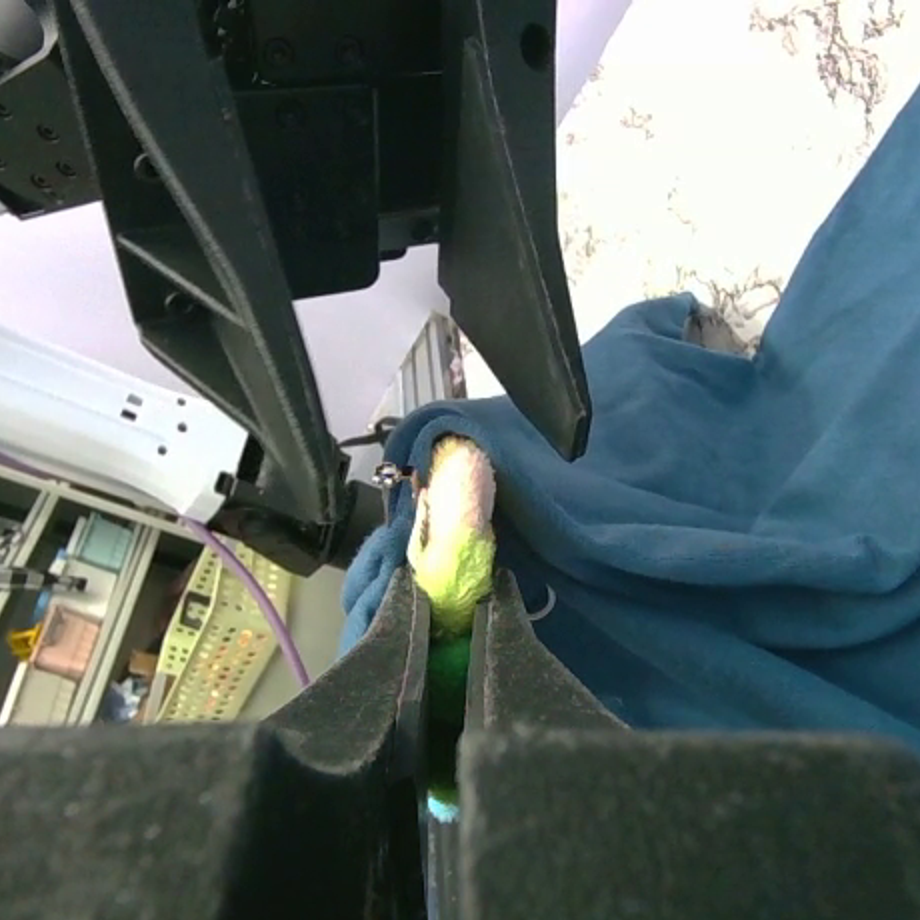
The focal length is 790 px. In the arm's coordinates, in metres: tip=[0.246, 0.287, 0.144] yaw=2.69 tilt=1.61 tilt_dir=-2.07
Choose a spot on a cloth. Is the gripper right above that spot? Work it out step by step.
Cloth: at (863, 529)
Where the gripper would land: (896, 749)
Error right in the picture: about 0.022 m, after correcting for the viewing angle (in raw pixels, the point is left of the landing spot)
Error up in the picture: about 0.052 m
Picture right, in the arm's axes = (cos(yaw), sin(yaw)) = (cos(2.69), sin(2.69)) = (-0.900, 0.436)
Picture up, in the arm's axes = (-sin(yaw), cos(yaw)) = (-0.436, -0.900)
Move = error right * picture right + error up * picture up = 0.022 * (-0.900, 0.436) + 0.052 * (-0.436, -0.900) = (-0.042, -0.037) m
Goal = tip + move = (0.246, 0.287) + (-0.042, -0.037) = (0.204, 0.250) m
Length of the move = sqrt((-0.042)^2 + (-0.037)^2) = 0.056 m
Lined up (within 0.02 m)? 0.056 >= 0.02, so no
